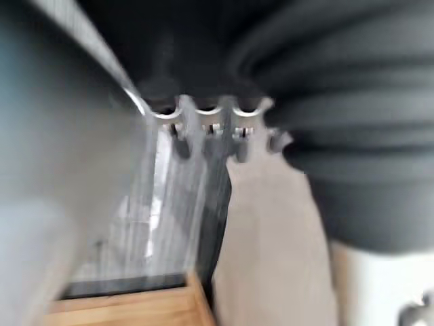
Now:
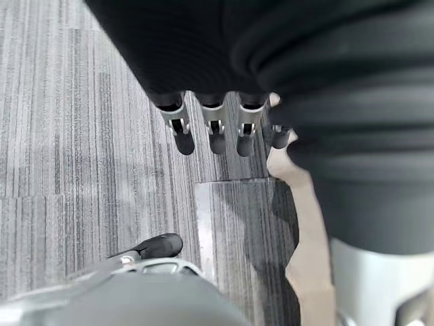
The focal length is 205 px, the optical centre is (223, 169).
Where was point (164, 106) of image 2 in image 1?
on the gripper
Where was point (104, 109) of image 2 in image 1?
out of view
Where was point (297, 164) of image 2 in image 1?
on the gripper
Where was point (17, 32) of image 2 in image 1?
out of view
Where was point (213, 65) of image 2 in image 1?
on the gripper
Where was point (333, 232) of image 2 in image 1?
on the gripper
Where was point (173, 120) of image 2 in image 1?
on the gripper
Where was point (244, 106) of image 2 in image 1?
on the gripper
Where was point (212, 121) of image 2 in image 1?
on the gripper
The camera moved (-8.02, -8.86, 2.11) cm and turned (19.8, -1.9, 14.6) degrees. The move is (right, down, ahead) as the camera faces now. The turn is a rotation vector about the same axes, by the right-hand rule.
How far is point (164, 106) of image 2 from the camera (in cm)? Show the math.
Same point in image 1: it moves with the camera, so can't triangulate
Depth by eye: about 12.3 cm
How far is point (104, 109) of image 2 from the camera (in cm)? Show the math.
Same point in image 1: out of view, so can't triangulate
Depth by eye: about 56.9 cm
